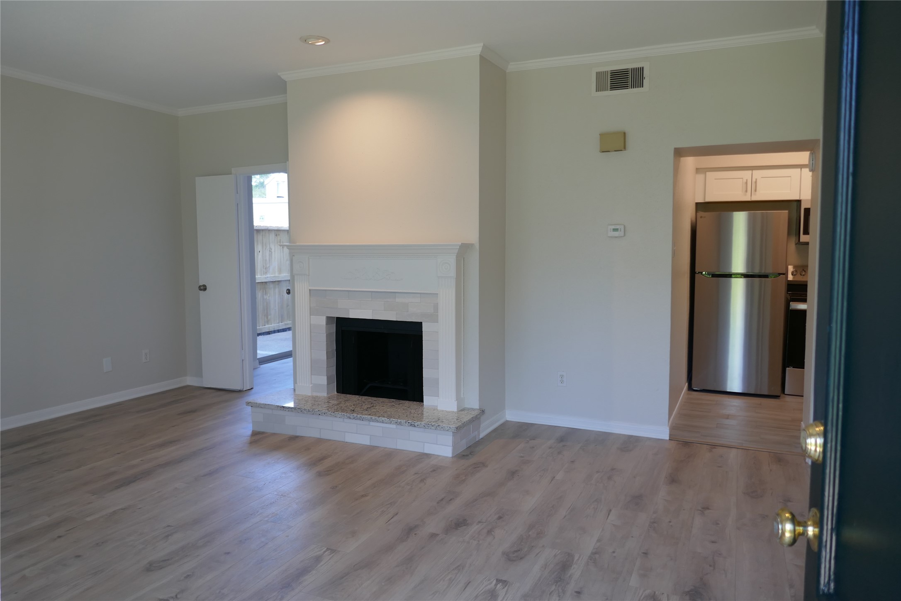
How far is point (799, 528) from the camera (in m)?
0.94
